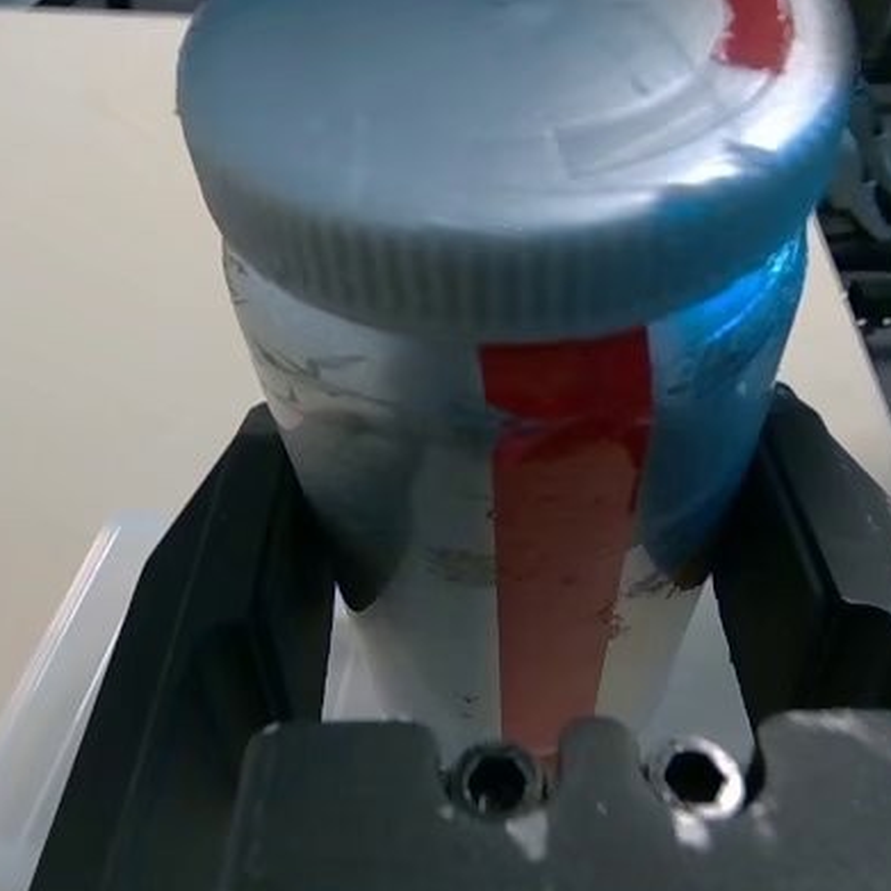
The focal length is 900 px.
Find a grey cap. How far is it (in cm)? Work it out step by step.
Location: (522, 105)
Endpoints: (178, 107), (844, 107)
Size in pixels = 844 − 178 = 666 px
Actual size ≈ 4.7 cm
Depth = focal length × actual size ÷ size in pixels = 900 × 4.7 ÷ 666 = 6.4 cm
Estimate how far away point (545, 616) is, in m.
0.089
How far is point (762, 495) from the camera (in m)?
0.092
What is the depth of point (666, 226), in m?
0.056
